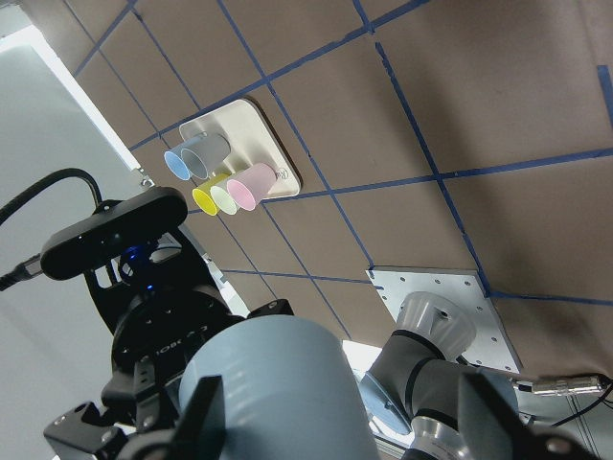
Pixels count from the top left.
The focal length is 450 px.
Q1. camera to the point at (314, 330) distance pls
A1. That's 18.9 cm.

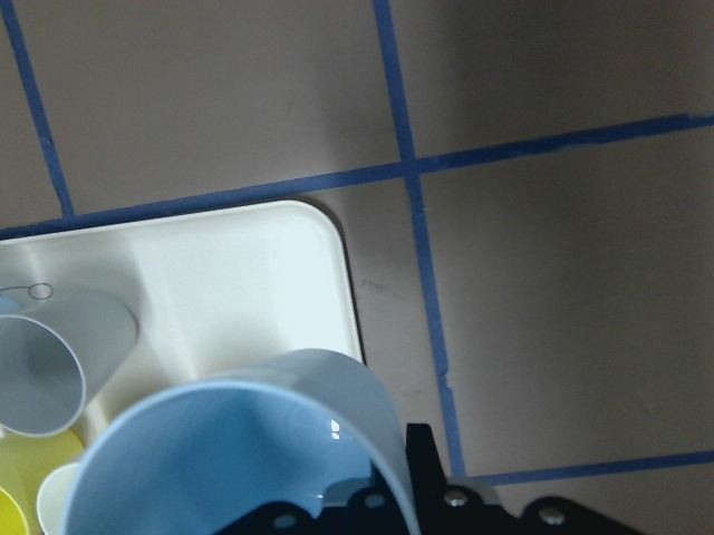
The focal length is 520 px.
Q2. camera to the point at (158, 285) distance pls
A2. That's 36.9 cm.

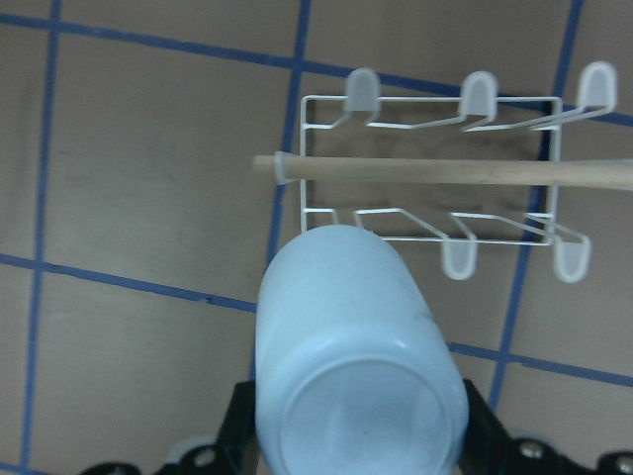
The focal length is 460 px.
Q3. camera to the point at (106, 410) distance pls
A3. That's 49.1 cm.

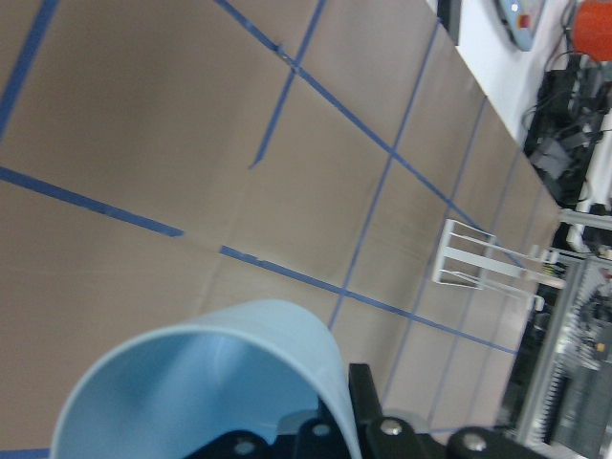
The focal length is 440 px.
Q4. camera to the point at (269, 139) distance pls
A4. That's 42.5 cm.

